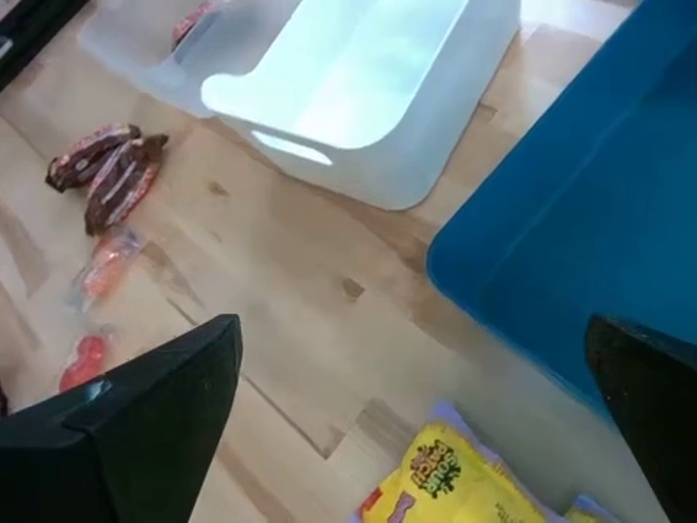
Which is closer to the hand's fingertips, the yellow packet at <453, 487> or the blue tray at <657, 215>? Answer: the yellow packet
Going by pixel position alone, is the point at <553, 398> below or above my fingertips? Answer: below
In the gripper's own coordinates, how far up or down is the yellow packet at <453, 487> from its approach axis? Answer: down 0.116 m
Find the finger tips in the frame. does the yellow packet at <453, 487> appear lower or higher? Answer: lower
